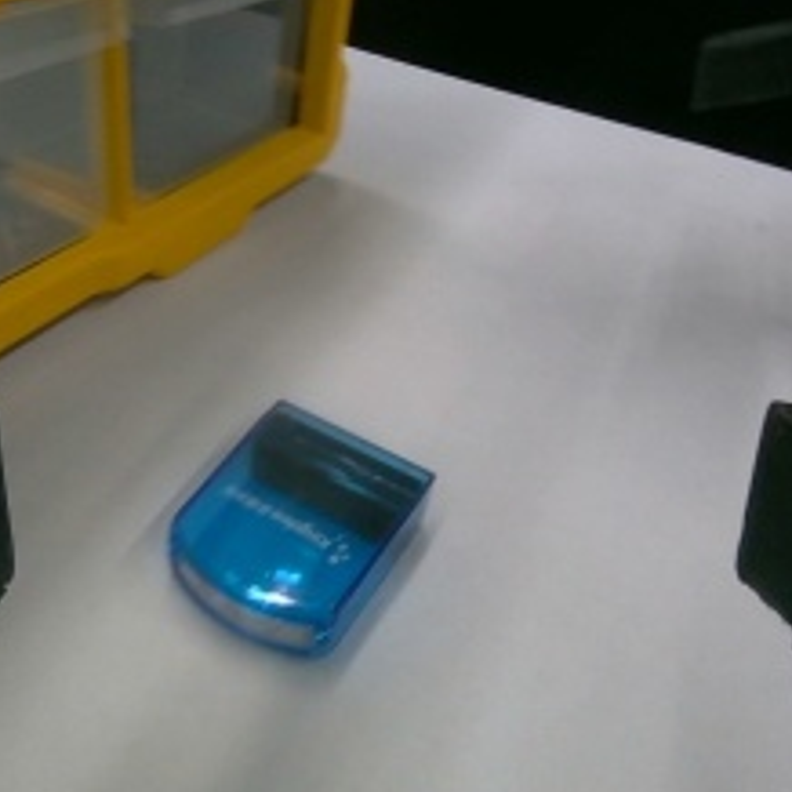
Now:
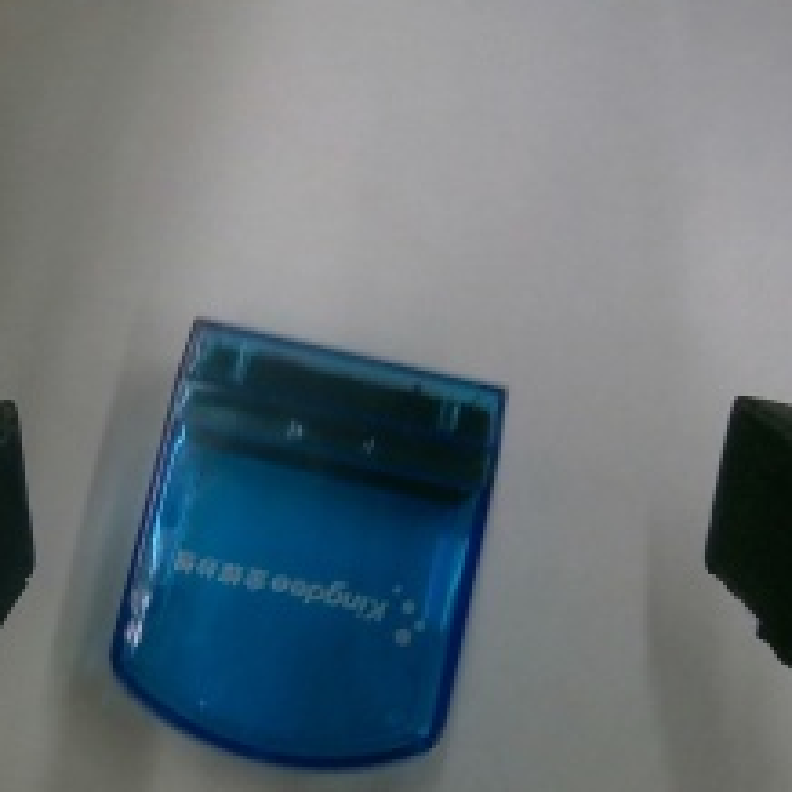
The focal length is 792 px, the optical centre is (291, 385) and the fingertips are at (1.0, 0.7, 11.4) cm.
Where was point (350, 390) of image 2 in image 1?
[347, 450]
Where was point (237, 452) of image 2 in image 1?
[276, 458]
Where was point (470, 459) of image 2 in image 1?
[401, 499]
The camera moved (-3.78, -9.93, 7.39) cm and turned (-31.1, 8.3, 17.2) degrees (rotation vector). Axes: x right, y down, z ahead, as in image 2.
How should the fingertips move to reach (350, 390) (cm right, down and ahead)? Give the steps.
Same point in image 1: (347, 450)
Lens distortion: small
With the camera's turn undone = (347, 450) rotated by (31.1, -8.3, -17.2) degrees = (178, -6)
Parallax in y = -6 - 390 = -396 px
Pixels from centre = -6 - 385 = -391 px
Depth = (focal length * move down - pixels from centre * move ahead) / parallax = (792 * (-9.93) - (-391) * 7.39) / (-396) = (-7864.56 - (-2889.49)) / (-396) = -4975.07 / (-396) = 12.6 cm
Right of the camera = (x - centre x) * depth / focal length = (350 - 291) * 12.6 / 792 = 0.9 cm
Down from the camera = (y - centre y) * depth / focal length = (390 - 385) * 12.6 / 792 = 0.1 cm
From the fingertips = (right, down, depth) - fingertips = (0.9, 0.1, 12.6) - (1.0, 0.7, 11.4) = (-0.1, -0.6, 1.2) cm
Would the fingertips close on that exact spot? maybe
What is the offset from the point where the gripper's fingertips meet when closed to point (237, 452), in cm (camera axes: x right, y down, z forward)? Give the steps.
Same point in image 1: (276, 458)
Lens distortion: small
With the camera's turn undone = (276, 458) rotated by (31.1, -8.3, -17.2) degrees = (106, 27)
Parallax in y = 27 - 452 = -425 px
Pixels from centre = 27 - 385 = -358 px
Depth = (focal length * move down - pixels from centre * move ahead) / parallax = (792 * (-9.93) - (-358) * 7.39) / (-425) = (-7864.56 - (-2645.62)) / (-425) = -5218.94 / (-425) = 12.3 cm
Right of the camera = (x - centre x) * depth / focal length = (237 - 291) * 12.3 / 792 = -0.8 cm
Down from the camera = (y - centre y) * depth / focal length = (452 - 385) * 12.3 / 792 = 1.0 cm
From the fingertips = (right, down, depth) - fingertips = (-0.8, 1.0, 12.3) - (1.0, 0.7, 11.4) = (-1.8, 0.3, 0.9) cm
Would the fingertips close on that exact spot? maybe
